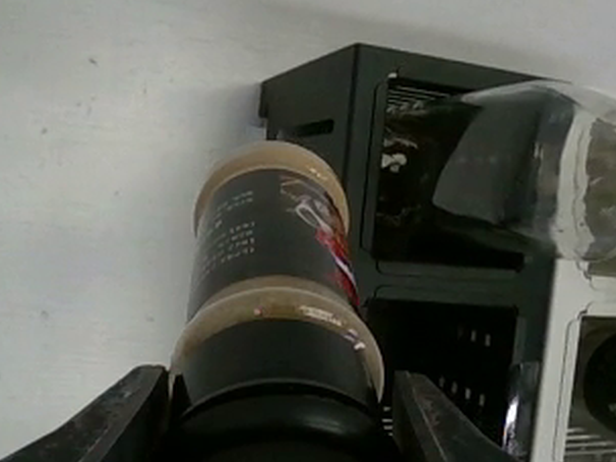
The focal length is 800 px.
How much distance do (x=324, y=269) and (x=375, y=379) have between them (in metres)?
0.031

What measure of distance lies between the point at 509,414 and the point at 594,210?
0.472 ft

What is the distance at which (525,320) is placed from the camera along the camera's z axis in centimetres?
35.9

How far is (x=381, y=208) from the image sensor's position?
336 millimetres

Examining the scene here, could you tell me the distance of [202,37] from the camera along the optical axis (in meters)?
0.434

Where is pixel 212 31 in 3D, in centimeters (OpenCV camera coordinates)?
(-5.1, -10.6, 43.6)

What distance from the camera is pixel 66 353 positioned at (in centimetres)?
41.6

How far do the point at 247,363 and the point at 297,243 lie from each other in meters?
0.047

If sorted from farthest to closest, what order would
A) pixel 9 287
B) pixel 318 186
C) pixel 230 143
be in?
1. pixel 230 143
2. pixel 9 287
3. pixel 318 186

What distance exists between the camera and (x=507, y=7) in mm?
498

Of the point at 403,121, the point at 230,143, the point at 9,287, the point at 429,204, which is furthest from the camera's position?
the point at 230,143

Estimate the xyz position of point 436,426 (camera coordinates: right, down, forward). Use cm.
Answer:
(1.8, 2.7, 11.0)

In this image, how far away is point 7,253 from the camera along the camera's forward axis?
15.92 inches

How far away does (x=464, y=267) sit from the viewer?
1.136 feet

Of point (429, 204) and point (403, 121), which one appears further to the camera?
point (403, 121)

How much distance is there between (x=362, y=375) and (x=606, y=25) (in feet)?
1.511

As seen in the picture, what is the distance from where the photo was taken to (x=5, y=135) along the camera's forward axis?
15.83 inches

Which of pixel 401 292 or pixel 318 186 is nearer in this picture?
pixel 318 186

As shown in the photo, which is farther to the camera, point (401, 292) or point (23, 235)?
point (23, 235)

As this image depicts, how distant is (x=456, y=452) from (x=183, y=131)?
0.354 metres

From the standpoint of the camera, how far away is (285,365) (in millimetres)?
124

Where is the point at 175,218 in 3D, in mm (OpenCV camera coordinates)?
(-71, -6, 433)

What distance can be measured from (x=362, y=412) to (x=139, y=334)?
32.5 cm
